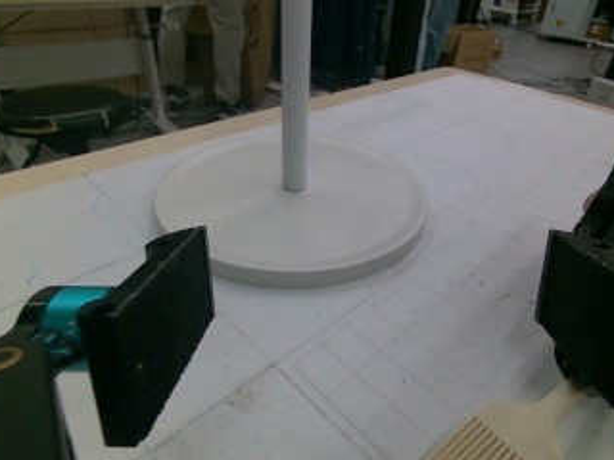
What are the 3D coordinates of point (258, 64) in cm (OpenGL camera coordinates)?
(-26.7, 91.8, -232.0)

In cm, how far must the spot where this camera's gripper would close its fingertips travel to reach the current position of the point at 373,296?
13.9

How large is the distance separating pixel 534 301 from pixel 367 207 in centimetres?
12.8

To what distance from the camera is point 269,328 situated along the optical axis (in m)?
0.225

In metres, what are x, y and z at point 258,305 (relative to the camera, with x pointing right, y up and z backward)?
(-0.027, -0.043, -0.239)

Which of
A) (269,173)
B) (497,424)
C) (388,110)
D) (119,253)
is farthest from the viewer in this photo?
(388,110)

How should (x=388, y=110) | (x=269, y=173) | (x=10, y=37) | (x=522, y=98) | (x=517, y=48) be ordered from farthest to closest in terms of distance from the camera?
(x=517, y=48), (x=10, y=37), (x=522, y=98), (x=388, y=110), (x=269, y=173)

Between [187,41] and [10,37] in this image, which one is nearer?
[10,37]

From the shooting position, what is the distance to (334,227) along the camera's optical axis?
286 millimetres

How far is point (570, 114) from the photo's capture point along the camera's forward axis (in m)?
0.539

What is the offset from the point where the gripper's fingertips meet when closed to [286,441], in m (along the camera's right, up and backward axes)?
(-0.025, -0.081, -0.062)

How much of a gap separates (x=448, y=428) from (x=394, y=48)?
1.543 metres

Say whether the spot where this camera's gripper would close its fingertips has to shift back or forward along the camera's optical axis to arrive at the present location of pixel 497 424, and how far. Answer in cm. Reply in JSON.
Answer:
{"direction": "forward", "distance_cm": 4.8}

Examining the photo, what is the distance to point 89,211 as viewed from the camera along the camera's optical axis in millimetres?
313

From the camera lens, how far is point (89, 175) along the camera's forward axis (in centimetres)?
35.8

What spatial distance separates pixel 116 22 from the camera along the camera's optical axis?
1.836m

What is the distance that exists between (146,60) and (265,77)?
75.9 cm

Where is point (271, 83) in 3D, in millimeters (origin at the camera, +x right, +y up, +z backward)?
(-209, 876, -2503)

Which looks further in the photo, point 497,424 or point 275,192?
point 275,192

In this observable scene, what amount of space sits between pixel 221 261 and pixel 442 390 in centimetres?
14.2

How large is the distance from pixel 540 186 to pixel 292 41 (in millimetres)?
255

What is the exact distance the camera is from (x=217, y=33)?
202.6 cm

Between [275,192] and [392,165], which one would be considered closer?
[275,192]

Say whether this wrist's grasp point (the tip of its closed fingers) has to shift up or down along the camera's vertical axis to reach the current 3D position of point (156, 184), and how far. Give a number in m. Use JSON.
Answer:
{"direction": "up", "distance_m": 0.044}

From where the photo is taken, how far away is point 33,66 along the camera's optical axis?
1641 millimetres

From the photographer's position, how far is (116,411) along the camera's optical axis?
6.8cm

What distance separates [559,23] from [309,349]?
19.307ft
